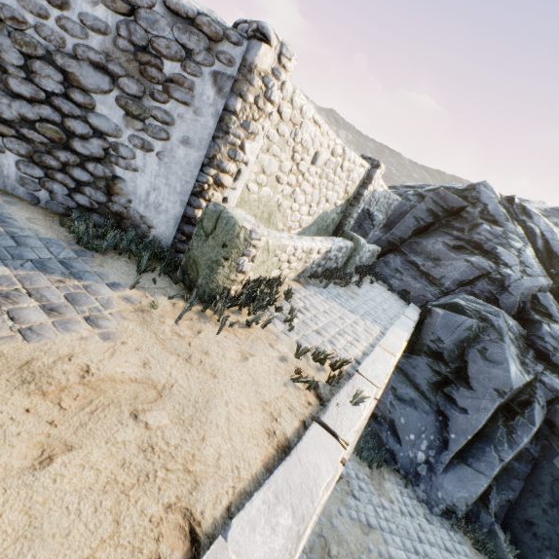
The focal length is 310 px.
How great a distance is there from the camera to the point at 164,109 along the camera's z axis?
12.8 feet

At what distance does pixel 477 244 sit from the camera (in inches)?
396

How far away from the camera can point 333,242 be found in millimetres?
7773

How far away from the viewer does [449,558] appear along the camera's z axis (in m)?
6.49

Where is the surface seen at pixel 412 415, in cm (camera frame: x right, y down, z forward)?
(352, 362, 830)

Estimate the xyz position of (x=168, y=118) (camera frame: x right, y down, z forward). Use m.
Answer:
(-1.40, -2.03, 3.95)

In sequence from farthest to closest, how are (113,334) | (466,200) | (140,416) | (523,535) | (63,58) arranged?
(466,200) → (523,535) → (63,58) → (113,334) → (140,416)

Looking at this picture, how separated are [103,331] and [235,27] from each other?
3.86m

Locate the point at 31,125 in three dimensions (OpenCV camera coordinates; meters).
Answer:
(-3.14, -1.95, 3.90)

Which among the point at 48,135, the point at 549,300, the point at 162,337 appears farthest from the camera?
the point at 549,300

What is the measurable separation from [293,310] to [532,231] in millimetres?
10239

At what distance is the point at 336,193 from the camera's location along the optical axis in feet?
26.7

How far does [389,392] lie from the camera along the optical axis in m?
8.57

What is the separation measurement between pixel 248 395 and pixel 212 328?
1.01 m

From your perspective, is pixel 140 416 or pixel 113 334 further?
pixel 113 334

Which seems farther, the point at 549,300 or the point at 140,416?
the point at 549,300

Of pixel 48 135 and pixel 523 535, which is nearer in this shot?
pixel 48 135

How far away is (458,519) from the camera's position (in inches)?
289

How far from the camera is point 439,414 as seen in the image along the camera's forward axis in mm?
8336

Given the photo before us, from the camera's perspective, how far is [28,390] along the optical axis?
6.52ft

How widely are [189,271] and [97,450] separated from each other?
257 centimetres

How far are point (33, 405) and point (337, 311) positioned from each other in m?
5.22

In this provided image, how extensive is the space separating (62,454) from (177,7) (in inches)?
176
